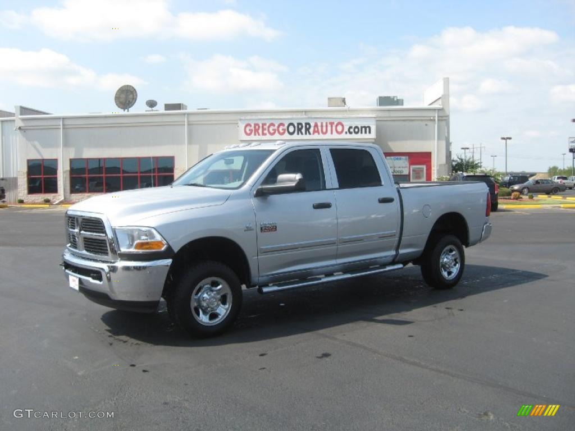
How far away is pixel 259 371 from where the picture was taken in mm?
4605

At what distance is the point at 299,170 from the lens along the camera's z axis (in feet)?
21.2

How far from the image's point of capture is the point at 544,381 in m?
4.34

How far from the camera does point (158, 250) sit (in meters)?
5.09

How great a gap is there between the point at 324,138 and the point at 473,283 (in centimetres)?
2195

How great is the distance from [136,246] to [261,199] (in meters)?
1.45

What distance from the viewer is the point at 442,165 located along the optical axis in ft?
98.7

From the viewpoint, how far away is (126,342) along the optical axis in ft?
17.9

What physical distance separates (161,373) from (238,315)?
1849 millimetres

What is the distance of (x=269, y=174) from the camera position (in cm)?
611

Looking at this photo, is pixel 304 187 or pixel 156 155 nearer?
pixel 304 187

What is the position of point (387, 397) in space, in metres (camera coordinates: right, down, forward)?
(0.76, 1.37, 4.05)

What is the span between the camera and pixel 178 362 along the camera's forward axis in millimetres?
4852

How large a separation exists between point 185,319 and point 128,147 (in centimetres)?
2798

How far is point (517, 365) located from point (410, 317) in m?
1.72

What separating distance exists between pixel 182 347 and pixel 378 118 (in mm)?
26440

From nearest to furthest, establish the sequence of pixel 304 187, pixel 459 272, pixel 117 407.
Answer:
pixel 117 407 → pixel 304 187 → pixel 459 272

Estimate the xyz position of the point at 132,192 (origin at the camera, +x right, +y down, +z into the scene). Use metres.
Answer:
(-1.73, -0.25, 6.00)

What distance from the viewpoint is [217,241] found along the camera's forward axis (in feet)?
18.3

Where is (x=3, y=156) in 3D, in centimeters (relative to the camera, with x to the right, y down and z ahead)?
(-1805, -377, 3419)

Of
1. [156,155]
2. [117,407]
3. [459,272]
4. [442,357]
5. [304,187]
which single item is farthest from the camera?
[156,155]

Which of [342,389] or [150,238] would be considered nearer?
[342,389]
